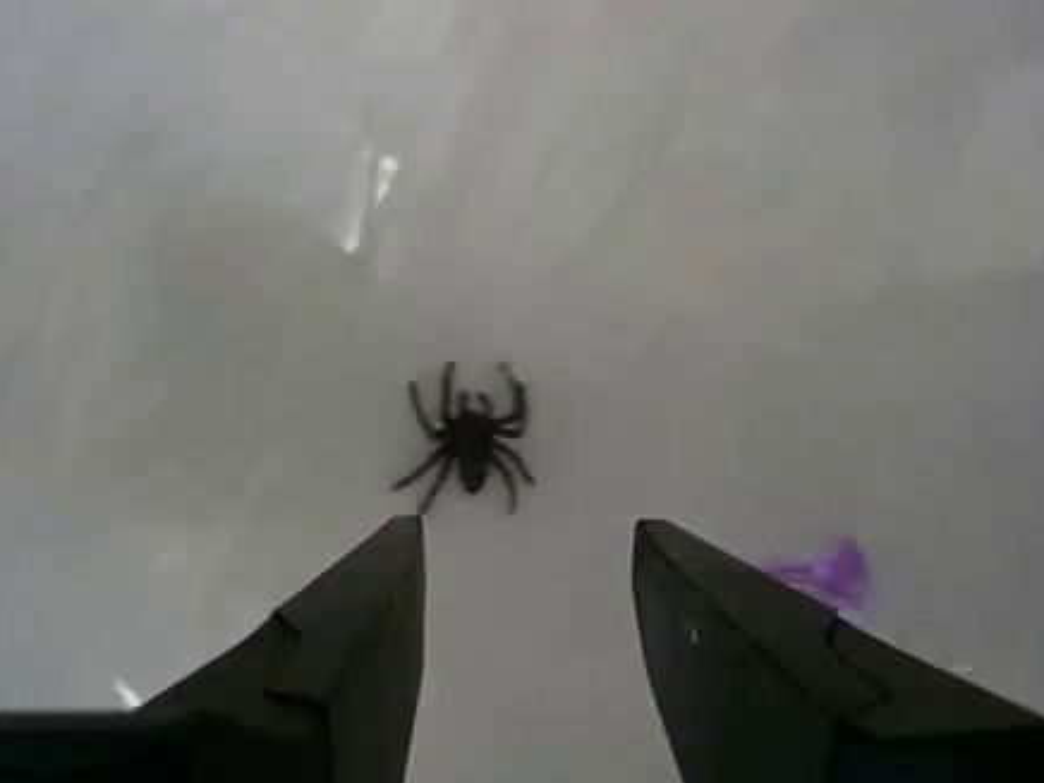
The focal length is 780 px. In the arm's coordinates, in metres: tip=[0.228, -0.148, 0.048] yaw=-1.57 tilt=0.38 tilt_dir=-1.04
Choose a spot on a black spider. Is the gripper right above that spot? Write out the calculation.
Black spider: at (468, 434)
Going straight down, the gripper lands at: (429, 472)
Offset right in the picture ≈ 0.009 m
Offset up in the picture ≈ 0.007 m
Picture right, in the arm's axes = (cos(yaw), sin(yaw)) = (cos(-1.57), sin(-1.57)) = (0.001, -1.000)
Picture up, in the arm's axes = (-sin(yaw), cos(yaw)) = (1.000, 0.001)
Move = offset right × picture right + offset up × picture up = 0.009 × (0.001, -1.000) + 0.007 × (1.000, 0.001) = (0.007, -0.009) m
New position = tip + move = (0.228, -0.148) + (0.007, -0.009) = (0.235, -0.157) m
Length of the move = √(0.007² + (-0.009)²) = 0.011 m
Lined up (within 0.02 m)? 0.011 < 0.02, so yes
